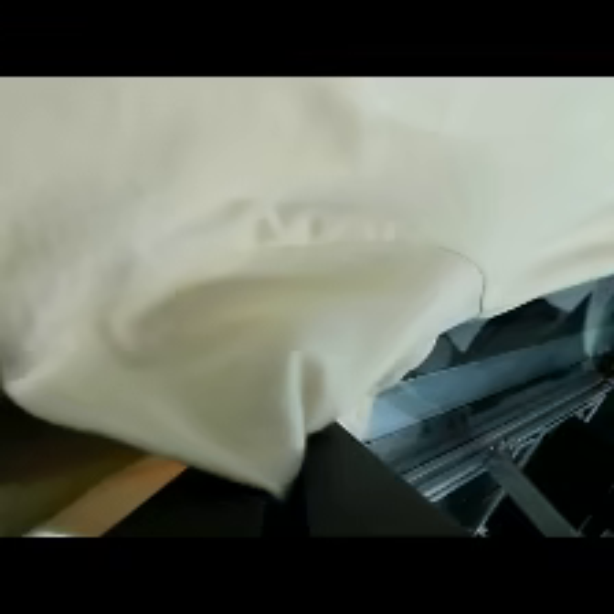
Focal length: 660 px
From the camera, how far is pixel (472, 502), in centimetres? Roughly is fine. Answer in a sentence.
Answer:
Pixel (472, 502) sits about 58 centimetres away.
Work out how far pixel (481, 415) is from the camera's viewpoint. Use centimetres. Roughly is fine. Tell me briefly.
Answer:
54 centimetres, roughly.
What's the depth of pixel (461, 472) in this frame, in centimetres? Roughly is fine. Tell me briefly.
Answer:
Estimated at 50 centimetres.
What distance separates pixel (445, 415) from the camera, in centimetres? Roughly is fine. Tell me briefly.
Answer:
Maybe 48 centimetres.
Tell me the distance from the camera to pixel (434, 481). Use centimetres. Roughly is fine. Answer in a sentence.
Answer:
The camera is 47 centimetres from pixel (434, 481).
